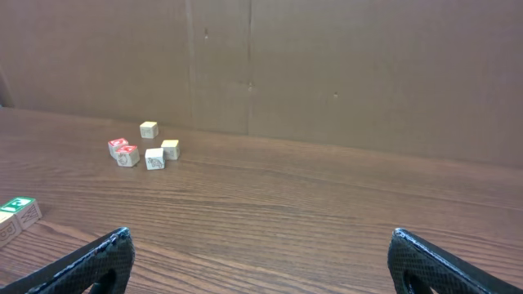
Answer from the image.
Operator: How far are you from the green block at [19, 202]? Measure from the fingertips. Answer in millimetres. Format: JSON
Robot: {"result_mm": 410}
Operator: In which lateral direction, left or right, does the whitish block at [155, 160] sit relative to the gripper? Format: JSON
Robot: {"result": "left"}
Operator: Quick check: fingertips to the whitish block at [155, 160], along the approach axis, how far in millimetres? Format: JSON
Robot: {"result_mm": 356}
